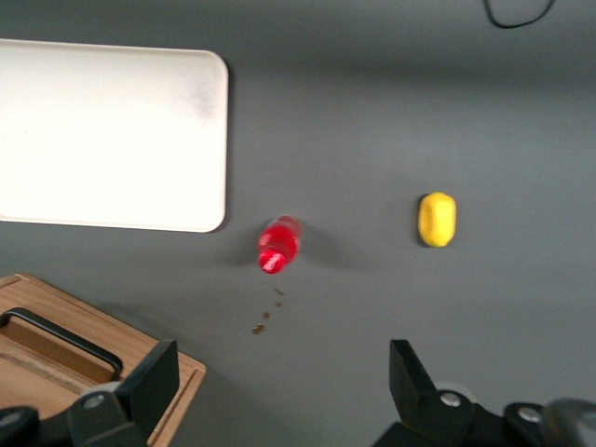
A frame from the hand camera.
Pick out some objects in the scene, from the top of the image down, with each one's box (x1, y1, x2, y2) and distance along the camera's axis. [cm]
1. white tray: [0, 39, 228, 232]; 54.1 cm
2. yellow object: [418, 192, 456, 248]; 51.2 cm
3. red bottle: [258, 215, 301, 274]; 41.1 cm
4. wooden box: [0, 275, 206, 447]; 43.4 cm

